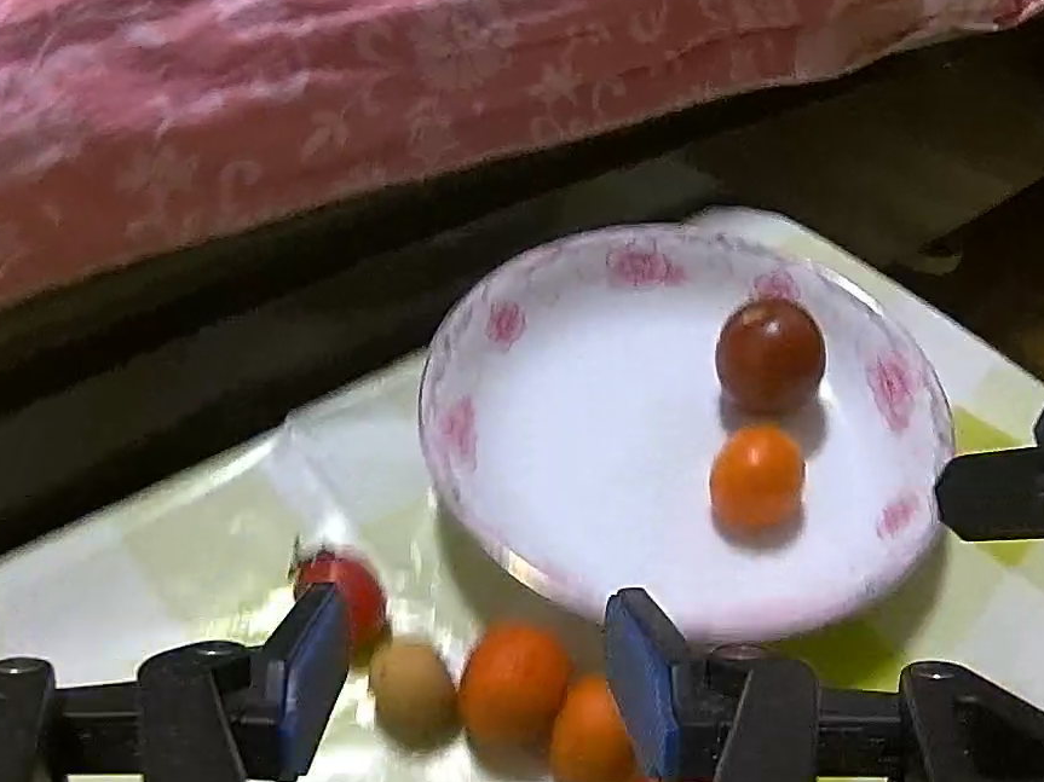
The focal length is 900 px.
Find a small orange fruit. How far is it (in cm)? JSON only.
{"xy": [759, 480], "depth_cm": 27.9}
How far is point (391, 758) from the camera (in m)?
0.242
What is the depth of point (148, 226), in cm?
28.0
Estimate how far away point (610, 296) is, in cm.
35.7
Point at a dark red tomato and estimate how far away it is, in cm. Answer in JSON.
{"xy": [771, 353], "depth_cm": 29.7}
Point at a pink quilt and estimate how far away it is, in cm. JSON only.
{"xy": [290, 18], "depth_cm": 28.2}
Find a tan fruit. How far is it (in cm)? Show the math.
Position in the image: (414, 691)
Edges: (373, 701), (455, 686)
Apparent size = √((455 - 373)² + (701 - 686)²) = 83 px
True size ≈ 2.3 cm
Depth = focal length × true size / apparent size = 900 × 2.3 / 83 = 24.9 cm
